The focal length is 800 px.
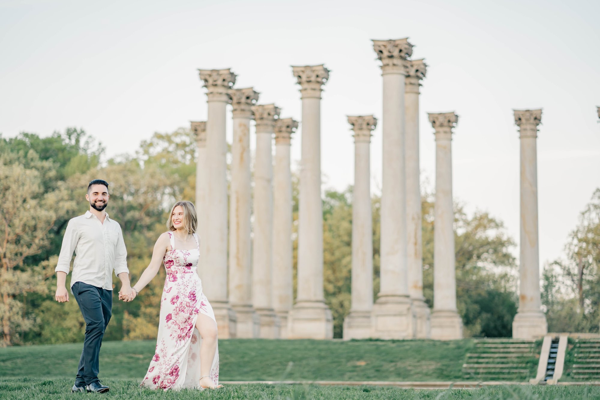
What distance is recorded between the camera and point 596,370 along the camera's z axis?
187ft

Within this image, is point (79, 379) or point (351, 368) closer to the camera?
point (79, 379)

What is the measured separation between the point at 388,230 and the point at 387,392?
169 feet

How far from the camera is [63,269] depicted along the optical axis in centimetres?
2475

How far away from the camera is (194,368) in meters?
26.2

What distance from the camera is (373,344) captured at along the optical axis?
6744 cm

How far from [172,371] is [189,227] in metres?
4.70

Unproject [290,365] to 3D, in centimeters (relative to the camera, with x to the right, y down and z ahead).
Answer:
(-16, 277, 1340)

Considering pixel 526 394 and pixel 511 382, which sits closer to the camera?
pixel 526 394

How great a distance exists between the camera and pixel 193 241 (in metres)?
26.8

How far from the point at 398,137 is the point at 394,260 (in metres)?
12.1

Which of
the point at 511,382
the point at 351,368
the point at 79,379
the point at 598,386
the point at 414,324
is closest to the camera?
the point at 79,379

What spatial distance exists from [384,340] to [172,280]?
4910cm

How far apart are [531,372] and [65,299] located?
4233 cm

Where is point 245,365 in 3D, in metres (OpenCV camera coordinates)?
(-4.17, 12.73, 61.72)

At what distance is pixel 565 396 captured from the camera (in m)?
23.3

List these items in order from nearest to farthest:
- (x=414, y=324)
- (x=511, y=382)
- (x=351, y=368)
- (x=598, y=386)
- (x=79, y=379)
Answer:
(x=79, y=379), (x=598, y=386), (x=511, y=382), (x=351, y=368), (x=414, y=324)

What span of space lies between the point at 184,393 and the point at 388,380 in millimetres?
32990

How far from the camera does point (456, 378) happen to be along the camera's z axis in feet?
180

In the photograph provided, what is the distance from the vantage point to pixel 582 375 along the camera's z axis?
183 ft

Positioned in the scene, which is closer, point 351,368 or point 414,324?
point 351,368

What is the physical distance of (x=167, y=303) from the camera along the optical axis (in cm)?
2605

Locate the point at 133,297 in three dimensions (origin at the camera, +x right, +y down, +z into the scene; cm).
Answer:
(-524, 306, 2517)
